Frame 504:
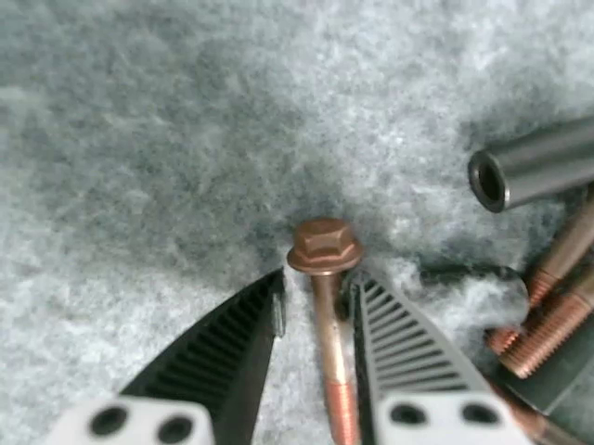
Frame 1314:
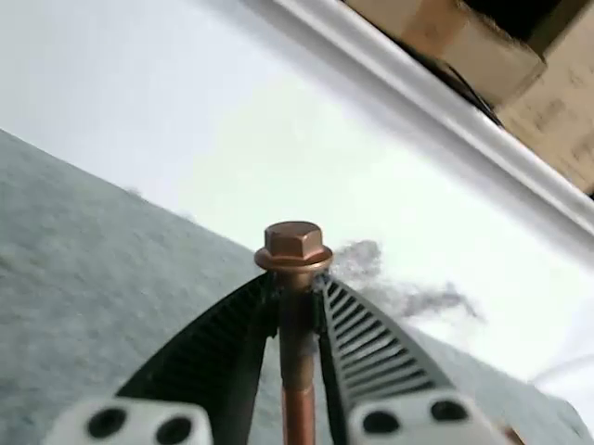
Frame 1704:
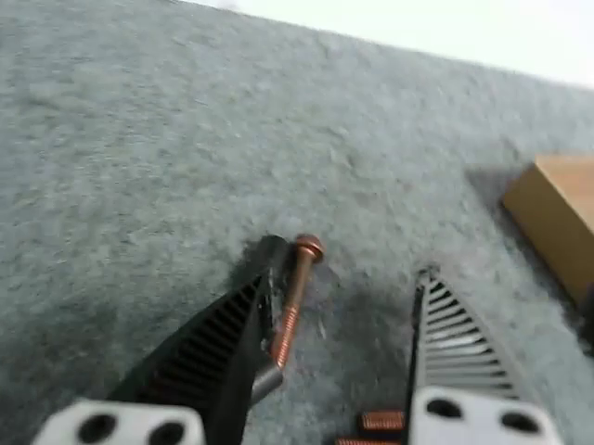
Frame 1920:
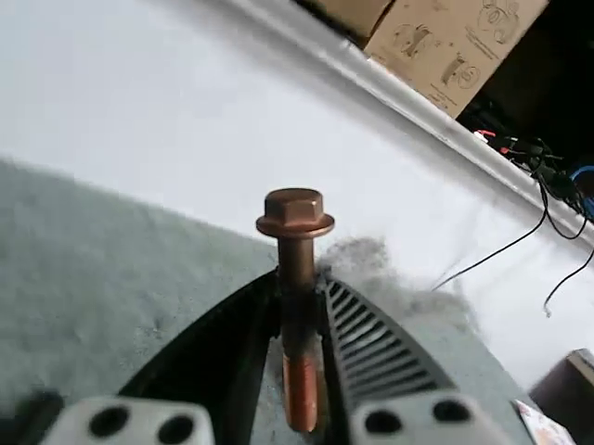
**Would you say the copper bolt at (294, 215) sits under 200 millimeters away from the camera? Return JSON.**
{"value": true}

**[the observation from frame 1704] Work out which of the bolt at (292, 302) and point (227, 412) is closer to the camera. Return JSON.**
{"value": "point (227, 412)"}

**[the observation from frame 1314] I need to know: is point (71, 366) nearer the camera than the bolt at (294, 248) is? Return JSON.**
{"value": false}

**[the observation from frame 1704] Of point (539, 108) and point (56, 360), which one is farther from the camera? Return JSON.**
{"value": "point (539, 108)"}

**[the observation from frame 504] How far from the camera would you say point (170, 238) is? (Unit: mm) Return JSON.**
{"value_mm": 112}

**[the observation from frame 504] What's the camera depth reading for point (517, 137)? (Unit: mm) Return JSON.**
{"value_mm": 111}

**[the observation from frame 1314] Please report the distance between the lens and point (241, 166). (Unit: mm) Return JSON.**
{"value_mm": 468}

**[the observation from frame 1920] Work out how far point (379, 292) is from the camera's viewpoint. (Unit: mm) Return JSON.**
{"value_mm": 721}

